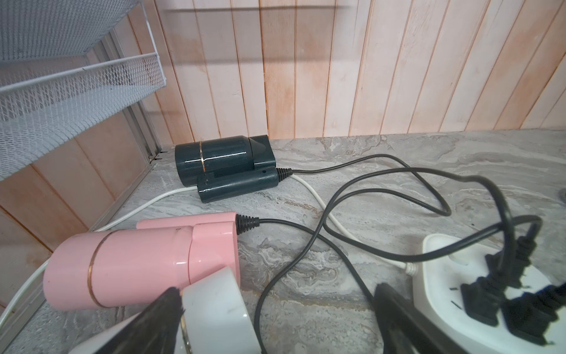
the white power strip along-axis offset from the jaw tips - 5.9 cm.
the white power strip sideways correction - 14.6 cm to the right.
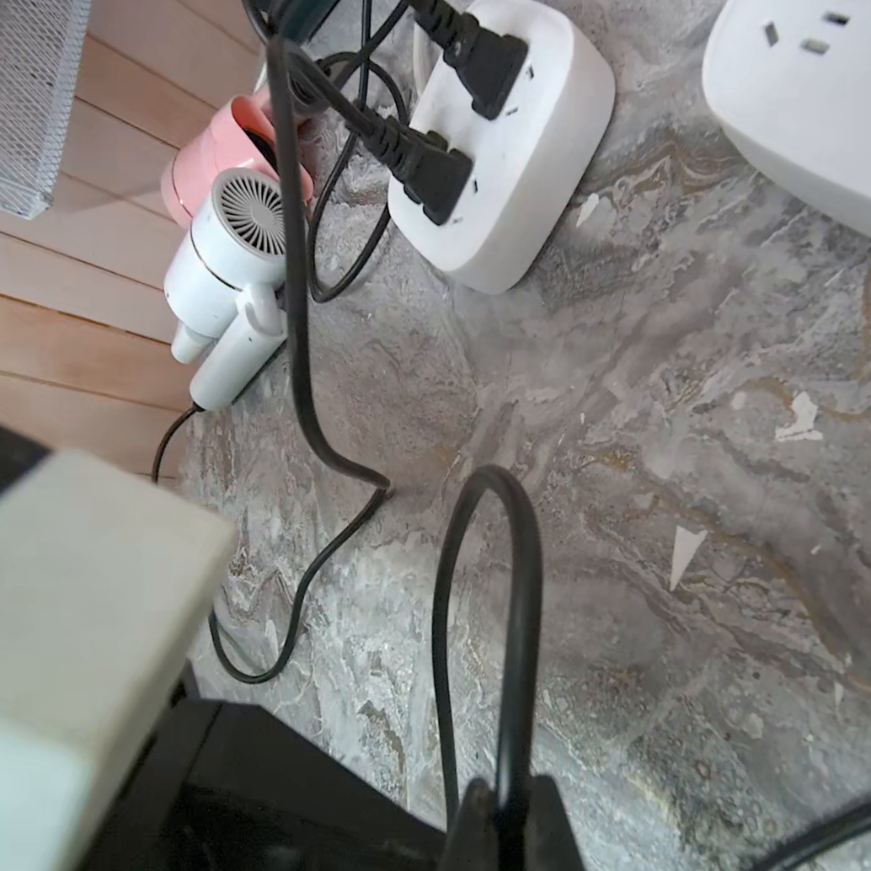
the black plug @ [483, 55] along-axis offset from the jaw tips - 19.4 cm.
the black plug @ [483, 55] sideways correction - 1.4 cm to the left.
